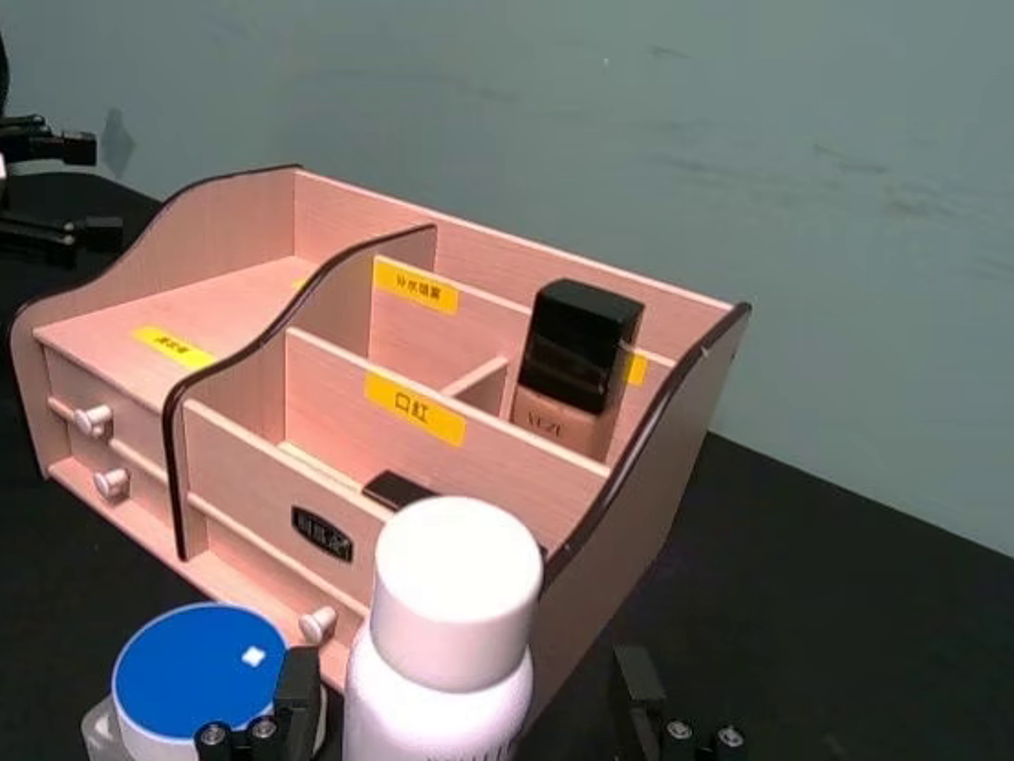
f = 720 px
[request] For a two-finger grasp, how wide is the cap located at (460, 562)?
A. 0.170 metres
B. 0.032 metres
C. 0.056 metres
D. 0.097 metres
[reply] B.
[request] From where this photo was taken, how far away is the cap located at (460, 562)?
A. 0.145 metres
B. 0.101 metres
[reply] A.
